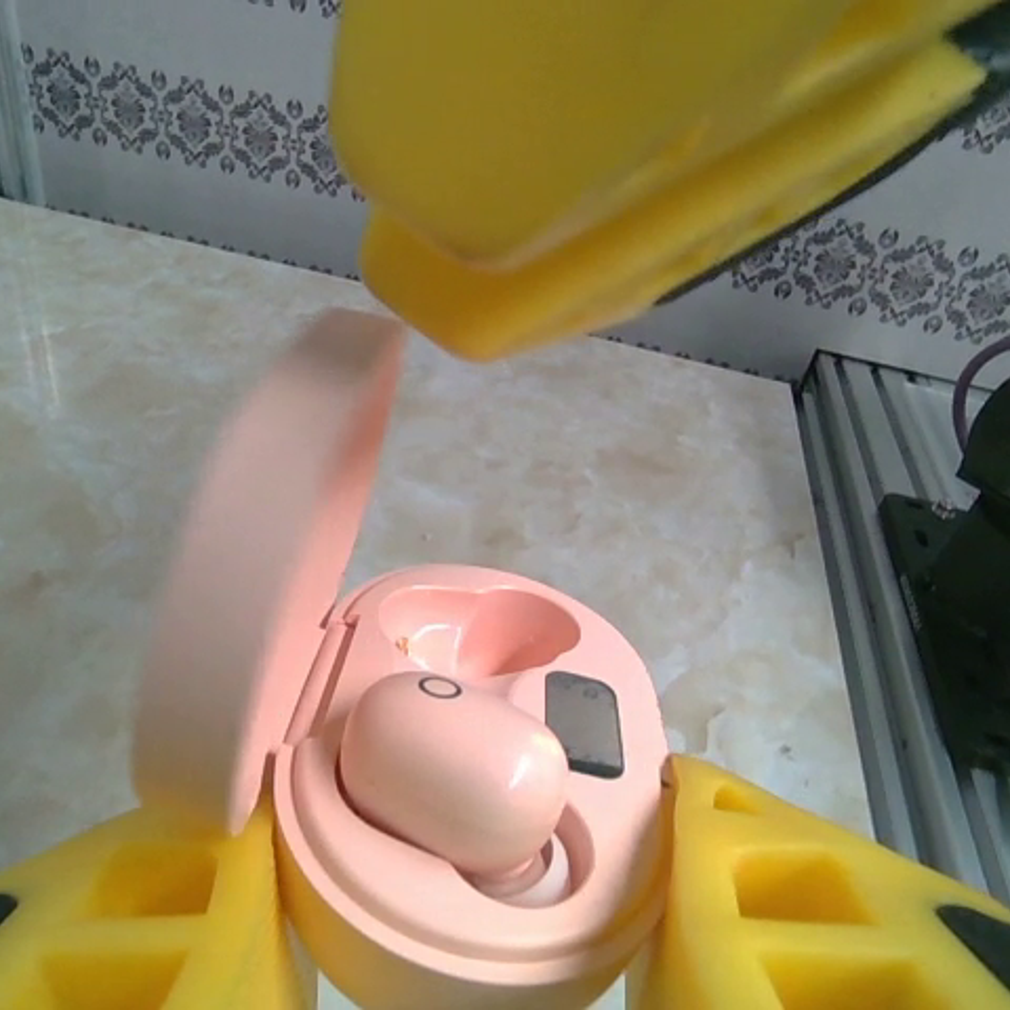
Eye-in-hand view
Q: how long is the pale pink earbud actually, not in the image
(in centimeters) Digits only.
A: 2
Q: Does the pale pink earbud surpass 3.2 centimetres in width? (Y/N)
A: N.
